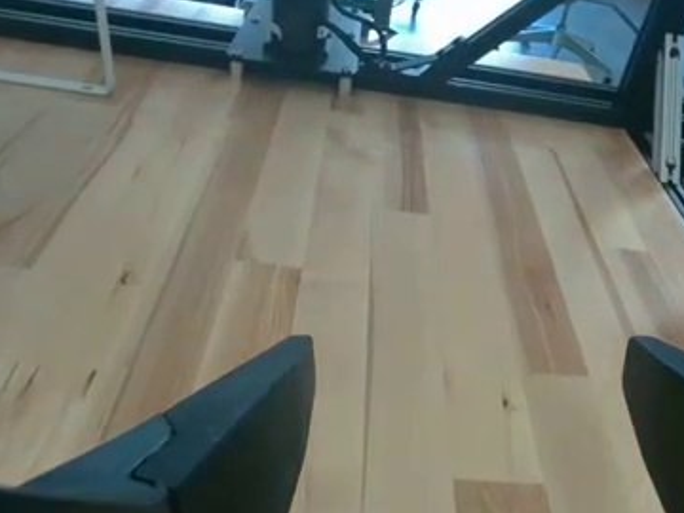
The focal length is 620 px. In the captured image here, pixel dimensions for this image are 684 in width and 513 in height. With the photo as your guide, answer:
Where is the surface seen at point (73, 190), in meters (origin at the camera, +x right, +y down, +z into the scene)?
(-0.181, -0.045, 0.447)

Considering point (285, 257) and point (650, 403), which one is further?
point (285, 257)

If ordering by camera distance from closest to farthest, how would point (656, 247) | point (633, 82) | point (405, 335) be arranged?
point (405, 335), point (656, 247), point (633, 82)

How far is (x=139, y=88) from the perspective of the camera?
1.904 feet

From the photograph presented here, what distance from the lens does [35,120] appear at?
1.695 ft

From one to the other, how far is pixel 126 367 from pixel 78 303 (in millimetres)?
59

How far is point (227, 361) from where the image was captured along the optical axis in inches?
13.30

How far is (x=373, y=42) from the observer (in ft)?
2.13

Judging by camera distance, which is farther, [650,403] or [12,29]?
[12,29]

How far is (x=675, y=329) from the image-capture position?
0.39 m

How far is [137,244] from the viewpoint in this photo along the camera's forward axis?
1.343ft

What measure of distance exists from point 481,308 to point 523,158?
224 millimetres

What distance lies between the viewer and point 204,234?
0.42 metres

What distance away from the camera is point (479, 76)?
0.65 meters

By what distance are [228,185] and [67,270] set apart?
132 mm

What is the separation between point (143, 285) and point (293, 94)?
29.6 centimetres

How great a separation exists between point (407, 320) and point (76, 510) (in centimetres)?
33.4

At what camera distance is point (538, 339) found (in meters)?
0.37

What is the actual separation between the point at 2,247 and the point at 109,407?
5.73 inches

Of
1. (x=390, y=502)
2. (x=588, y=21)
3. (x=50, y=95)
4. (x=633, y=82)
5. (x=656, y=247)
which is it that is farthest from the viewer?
(x=588, y=21)

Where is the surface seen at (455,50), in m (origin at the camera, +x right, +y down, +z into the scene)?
(0.115, -0.208, 0.613)

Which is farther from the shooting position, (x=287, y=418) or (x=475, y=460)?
(x=475, y=460)

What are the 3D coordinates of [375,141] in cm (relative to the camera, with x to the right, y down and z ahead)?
(3.2, -10.2, 55.2)
